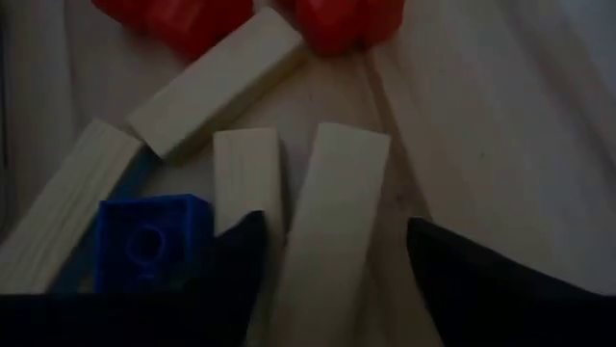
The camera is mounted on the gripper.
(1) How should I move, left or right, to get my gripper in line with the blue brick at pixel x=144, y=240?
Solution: left
